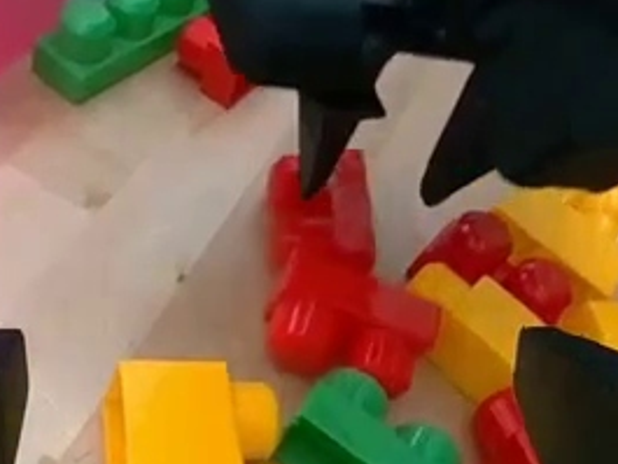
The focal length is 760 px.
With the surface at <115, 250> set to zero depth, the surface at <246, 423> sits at -5.4 centimetres.
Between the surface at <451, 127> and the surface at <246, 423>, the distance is 16.0 centimetres.
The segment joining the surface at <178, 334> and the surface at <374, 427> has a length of 8.4 centimetres.
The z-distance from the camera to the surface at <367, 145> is 41.2 centimetres.
